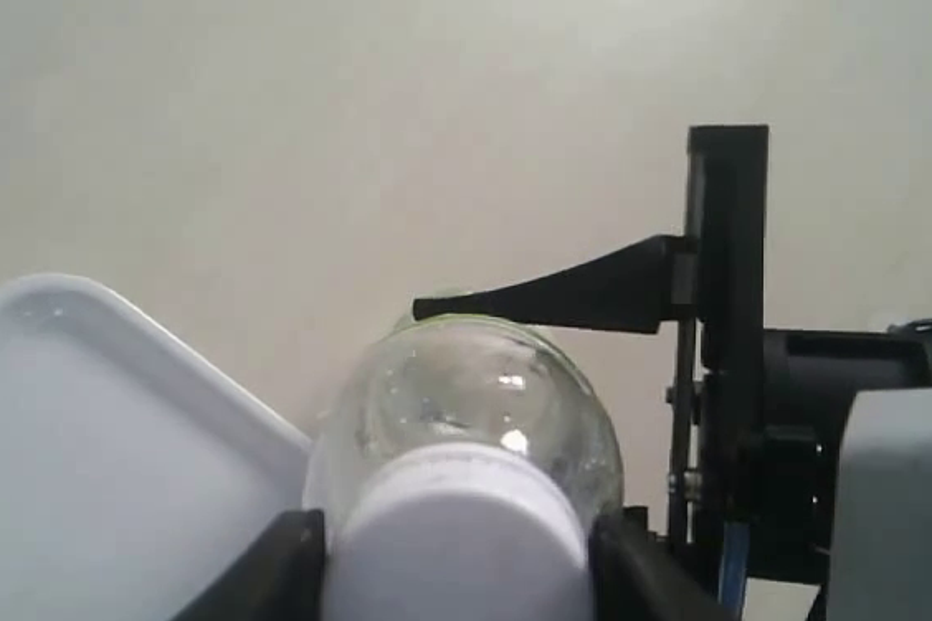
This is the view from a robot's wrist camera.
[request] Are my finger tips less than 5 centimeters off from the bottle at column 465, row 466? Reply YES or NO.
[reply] YES
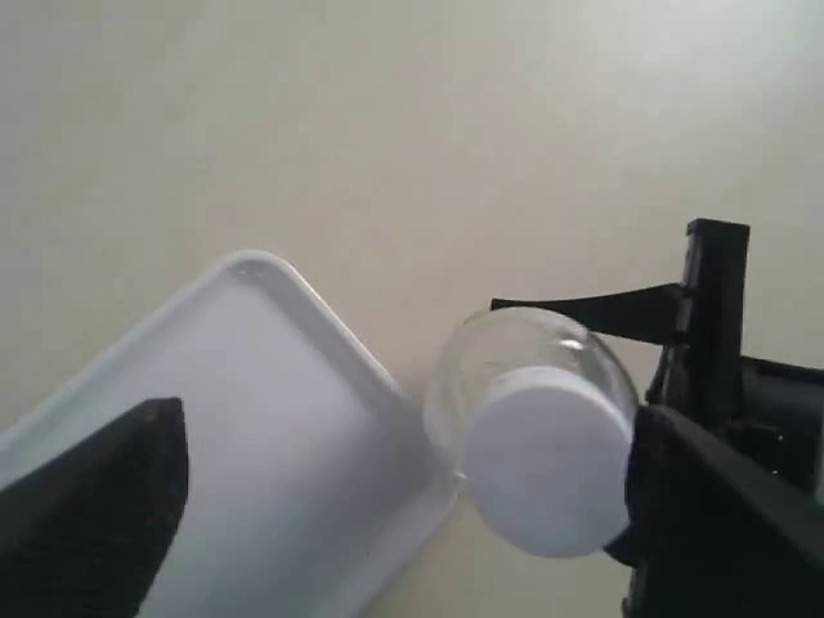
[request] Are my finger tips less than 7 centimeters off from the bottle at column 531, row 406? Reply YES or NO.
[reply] YES
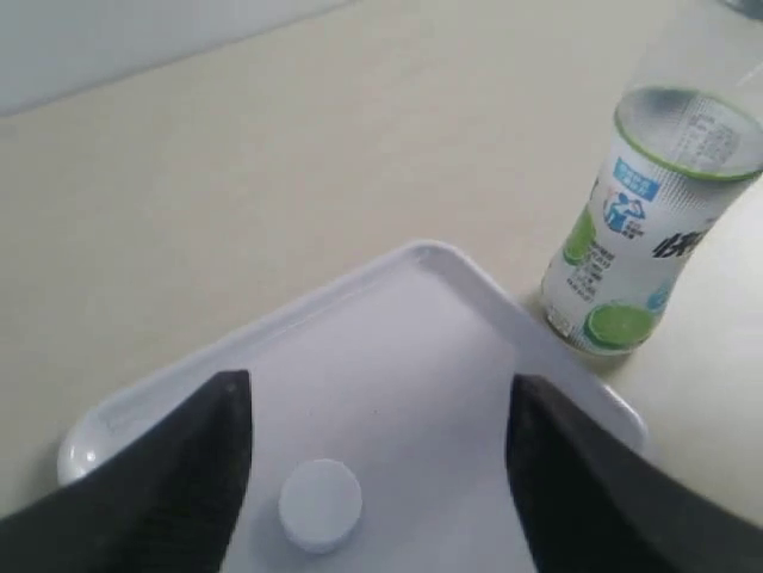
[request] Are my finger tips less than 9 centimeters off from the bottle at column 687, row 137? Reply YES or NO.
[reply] NO
